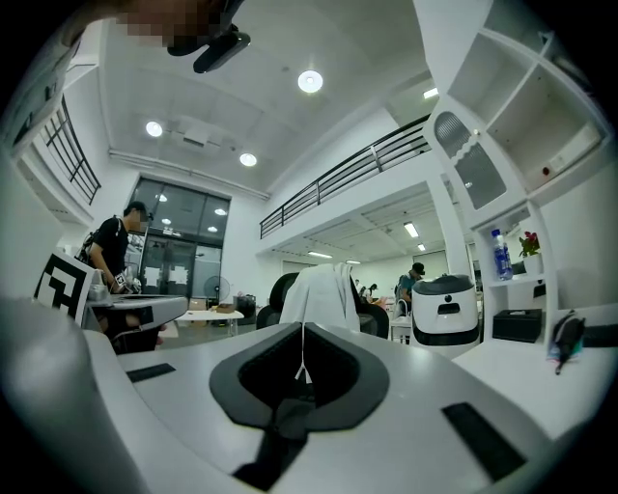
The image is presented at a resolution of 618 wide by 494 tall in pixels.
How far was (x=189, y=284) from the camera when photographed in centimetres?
364.5

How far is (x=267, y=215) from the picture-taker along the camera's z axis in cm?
524.6

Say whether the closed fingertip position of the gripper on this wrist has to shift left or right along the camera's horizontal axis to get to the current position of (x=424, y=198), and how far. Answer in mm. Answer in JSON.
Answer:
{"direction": "right", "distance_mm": 2344}

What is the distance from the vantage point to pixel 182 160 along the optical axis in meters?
3.28

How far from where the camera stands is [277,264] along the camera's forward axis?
565.5 centimetres

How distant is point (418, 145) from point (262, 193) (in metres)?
5.01

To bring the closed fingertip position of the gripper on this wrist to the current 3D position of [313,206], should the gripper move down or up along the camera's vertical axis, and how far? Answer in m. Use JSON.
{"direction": "up", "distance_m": 1.136}

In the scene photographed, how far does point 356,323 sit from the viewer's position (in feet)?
1.34

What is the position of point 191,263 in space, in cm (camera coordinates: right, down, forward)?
(-347.3, 37.6, 378.5)

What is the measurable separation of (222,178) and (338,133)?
394.6 centimetres

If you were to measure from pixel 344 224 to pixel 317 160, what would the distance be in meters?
2.00

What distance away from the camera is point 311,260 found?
20.161 feet

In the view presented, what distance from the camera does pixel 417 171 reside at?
64.45 inches

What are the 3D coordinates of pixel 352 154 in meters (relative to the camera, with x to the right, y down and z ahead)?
(1.021, -2.102, 2.755)

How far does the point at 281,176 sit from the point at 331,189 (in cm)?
249.9

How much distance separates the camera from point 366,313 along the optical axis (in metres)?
0.49

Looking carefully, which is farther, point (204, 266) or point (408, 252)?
point (408, 252)

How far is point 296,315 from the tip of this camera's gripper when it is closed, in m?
0.38

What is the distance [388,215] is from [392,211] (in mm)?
167

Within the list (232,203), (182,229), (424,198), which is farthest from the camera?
(232,203)

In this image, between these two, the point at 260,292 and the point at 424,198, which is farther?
the point at 260,292

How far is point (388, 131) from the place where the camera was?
7.245 ft

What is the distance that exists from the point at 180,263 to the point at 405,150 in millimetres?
6078

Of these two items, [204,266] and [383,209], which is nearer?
[383,209]

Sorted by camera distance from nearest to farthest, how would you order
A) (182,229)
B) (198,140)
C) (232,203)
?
(198,140) → (182,229) → (232,203)

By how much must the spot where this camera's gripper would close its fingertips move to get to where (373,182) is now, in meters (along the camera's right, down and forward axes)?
(1.127, -1.198, 2.070)

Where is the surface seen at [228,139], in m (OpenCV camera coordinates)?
(-2.349, -3.407, 3.483)
